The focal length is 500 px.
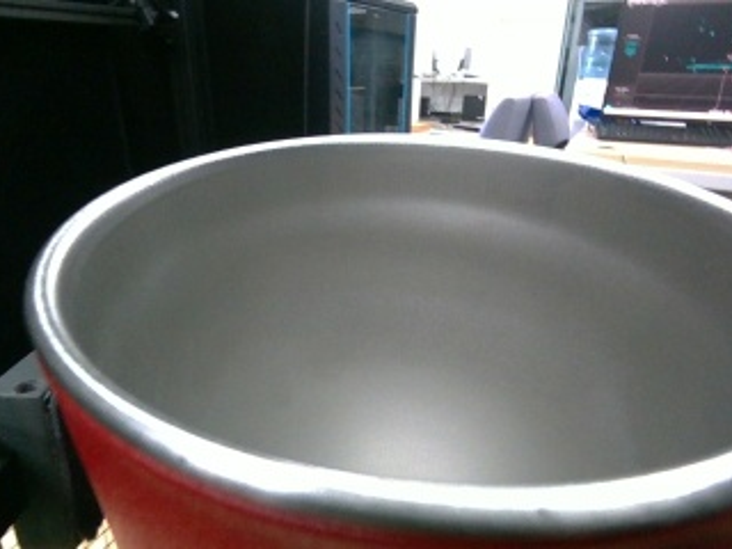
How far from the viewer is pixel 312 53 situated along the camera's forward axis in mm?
1250

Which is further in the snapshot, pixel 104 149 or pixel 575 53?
pixel 575 53

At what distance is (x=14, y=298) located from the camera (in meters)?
1.076

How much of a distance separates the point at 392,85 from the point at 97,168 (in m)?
1.060

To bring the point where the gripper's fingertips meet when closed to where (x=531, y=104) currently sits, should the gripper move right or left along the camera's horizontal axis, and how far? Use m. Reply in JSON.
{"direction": "right", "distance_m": 1.100}

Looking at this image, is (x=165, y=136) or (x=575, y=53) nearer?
(x=165, y=136)

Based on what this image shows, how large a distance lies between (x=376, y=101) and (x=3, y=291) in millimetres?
1232

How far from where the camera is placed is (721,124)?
1553 mm

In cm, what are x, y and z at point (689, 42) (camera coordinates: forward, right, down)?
(152.0, 97.0, -69.8)

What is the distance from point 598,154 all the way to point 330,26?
791 mm

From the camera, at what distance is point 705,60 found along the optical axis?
59.85 inches

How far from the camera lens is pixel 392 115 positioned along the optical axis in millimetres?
1864

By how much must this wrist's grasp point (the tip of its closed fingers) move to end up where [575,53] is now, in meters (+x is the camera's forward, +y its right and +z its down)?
(4.158, 1.769, -1.884)

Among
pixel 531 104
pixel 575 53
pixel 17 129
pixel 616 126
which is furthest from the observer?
pixel 575 53

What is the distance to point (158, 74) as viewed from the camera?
1288 mm

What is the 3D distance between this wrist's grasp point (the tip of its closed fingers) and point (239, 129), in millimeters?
1367

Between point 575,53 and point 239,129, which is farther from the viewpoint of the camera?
point 575,53

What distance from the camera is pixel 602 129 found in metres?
1.602

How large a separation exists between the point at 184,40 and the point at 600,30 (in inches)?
157.07

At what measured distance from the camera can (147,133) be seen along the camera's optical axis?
1307 millimetres

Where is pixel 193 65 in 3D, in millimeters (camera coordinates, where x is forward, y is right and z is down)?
(1291, -457, -554)

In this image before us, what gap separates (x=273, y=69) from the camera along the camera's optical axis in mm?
1267

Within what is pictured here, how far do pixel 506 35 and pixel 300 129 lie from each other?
3.764 metres

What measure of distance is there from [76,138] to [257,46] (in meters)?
0.496

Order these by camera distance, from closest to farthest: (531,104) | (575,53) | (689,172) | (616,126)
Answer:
(689,172)
(616,126)
(531,104)
(575,53)

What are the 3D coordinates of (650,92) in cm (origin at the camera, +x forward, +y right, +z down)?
(160.0, 90.0, -57.7)
